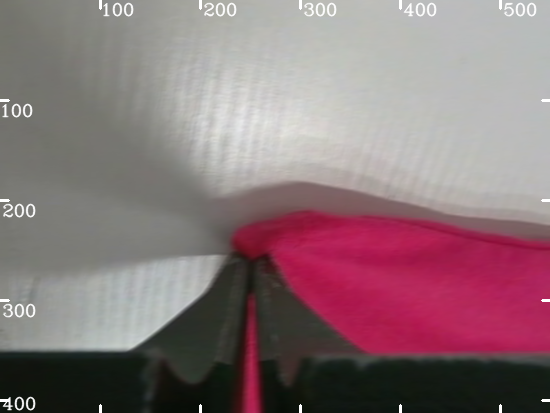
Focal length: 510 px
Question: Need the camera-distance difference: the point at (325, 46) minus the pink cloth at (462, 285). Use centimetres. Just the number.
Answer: -3.9

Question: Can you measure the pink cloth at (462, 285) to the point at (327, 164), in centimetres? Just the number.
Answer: 6.8

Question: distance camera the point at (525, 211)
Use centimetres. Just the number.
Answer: 18.9

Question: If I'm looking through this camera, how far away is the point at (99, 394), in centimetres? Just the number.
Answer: 2.8

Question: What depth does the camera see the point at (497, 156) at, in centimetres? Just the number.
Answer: 17.4

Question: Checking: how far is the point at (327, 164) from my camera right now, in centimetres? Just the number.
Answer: 15.2

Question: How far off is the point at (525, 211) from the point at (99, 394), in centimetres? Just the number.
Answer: 19.1

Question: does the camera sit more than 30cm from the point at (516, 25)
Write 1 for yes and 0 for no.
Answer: 0

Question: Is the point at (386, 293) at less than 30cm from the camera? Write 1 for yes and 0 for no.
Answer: 1

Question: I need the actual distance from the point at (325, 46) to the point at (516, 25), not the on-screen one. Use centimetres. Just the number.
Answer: 6.4

